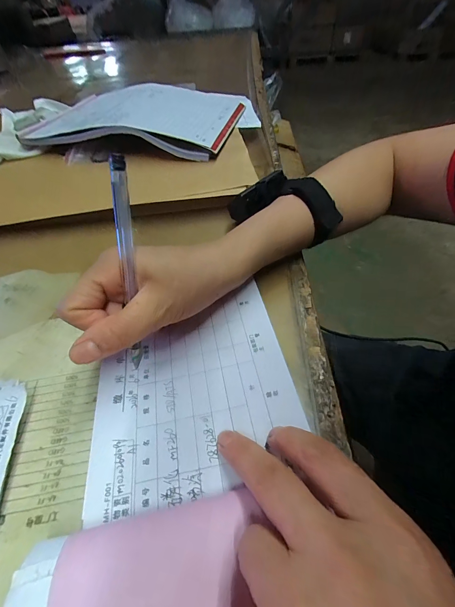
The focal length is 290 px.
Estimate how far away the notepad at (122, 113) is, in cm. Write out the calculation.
Opposite edges: (18, 137), (256, 116)
Physical span ≈ 36.7 cm
Span in the image = √((256 − 18)² + (137 − 116)²) = 239 px
Distance from the camera = focal length × physical span ÷ span in the image = 290 × 36.7 ÷ 239 = 44.5 cm
